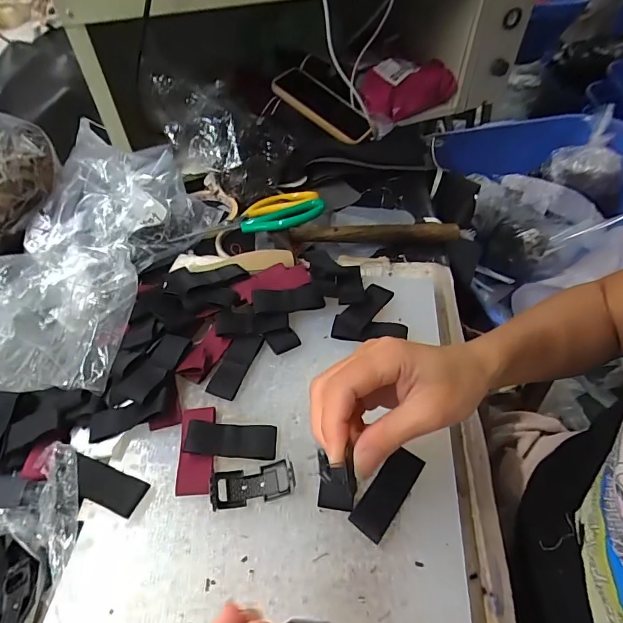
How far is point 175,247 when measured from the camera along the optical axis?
0.51 meters

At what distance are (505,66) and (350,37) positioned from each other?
26.8 cm

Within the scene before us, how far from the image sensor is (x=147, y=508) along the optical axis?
296 millimetres

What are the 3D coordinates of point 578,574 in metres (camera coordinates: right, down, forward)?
(0.189, 0.186, 0.297)

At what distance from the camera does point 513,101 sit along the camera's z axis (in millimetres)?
2205

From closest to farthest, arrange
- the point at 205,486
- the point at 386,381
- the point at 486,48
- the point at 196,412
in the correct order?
the point at 386,381
the point at 205,486
the point at 196,412
the point at 486,48

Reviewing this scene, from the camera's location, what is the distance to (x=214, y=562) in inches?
10.81

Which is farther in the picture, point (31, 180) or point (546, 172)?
point (546, 172)

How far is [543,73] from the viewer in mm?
2236

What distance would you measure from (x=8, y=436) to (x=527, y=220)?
0.85 m

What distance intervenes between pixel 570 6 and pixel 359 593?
148.8cm

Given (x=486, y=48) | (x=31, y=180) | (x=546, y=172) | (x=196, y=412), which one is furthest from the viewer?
(x=546, y=172)

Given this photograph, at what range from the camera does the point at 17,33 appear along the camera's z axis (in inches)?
31.93

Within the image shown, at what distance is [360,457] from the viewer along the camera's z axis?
0.722ft

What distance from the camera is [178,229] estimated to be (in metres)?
0.53

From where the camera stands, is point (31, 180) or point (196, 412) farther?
point (31, 180)

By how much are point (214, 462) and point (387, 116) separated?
60.7 cm

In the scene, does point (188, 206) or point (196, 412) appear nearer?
point (196, 412)

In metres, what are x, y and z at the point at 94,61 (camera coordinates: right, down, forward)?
(-0.249, -0.288, 0.483)

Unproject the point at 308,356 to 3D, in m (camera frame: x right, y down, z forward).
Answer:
(-0.002, 0.040, 0.374)

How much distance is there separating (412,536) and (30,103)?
0.83 meters

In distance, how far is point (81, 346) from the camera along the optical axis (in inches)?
13.61

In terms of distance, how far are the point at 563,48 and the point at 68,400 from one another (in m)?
2.56
